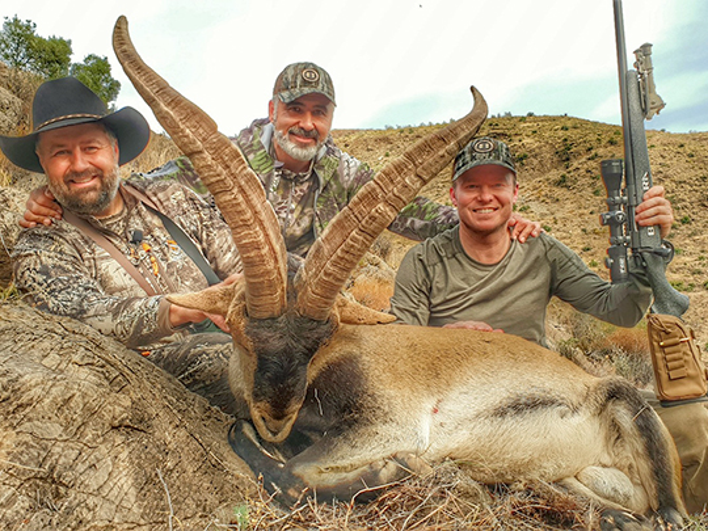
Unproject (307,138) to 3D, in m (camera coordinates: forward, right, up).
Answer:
(5.90, -0.54, 1.48)

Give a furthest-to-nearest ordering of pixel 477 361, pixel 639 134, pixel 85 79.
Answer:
1. pixel 85 79
2. pixel 639 134
3. pixel 477 361

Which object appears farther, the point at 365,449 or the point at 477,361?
the point at 477,361

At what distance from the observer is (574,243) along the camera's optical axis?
90.9 feet

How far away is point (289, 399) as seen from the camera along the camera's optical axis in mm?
2988

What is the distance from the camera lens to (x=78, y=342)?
2.91 metres

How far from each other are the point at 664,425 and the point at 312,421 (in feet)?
7.78

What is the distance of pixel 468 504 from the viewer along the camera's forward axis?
2.79 m

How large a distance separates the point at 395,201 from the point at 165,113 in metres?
1.34

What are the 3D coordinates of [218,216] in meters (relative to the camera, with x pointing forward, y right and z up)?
(5.06, -1.35, 0.48)

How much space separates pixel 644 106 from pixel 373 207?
3.24m

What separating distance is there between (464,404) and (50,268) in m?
3.08

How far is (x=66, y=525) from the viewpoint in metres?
2.18

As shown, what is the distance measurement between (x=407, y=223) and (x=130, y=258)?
3.07 meters

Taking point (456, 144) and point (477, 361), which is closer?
point (456, 144)

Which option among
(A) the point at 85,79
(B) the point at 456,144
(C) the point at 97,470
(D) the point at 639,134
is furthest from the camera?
(A) the point at 85,79

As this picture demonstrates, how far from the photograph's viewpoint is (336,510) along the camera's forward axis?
105 inches

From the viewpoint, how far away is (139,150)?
484cm

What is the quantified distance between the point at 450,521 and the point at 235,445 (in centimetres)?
135

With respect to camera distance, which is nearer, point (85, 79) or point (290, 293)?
point (290, 293)

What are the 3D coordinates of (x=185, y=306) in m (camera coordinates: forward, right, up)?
(3.25, -1.08, -0.26)

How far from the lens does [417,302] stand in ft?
16.2

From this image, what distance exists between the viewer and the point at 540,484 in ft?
10.5
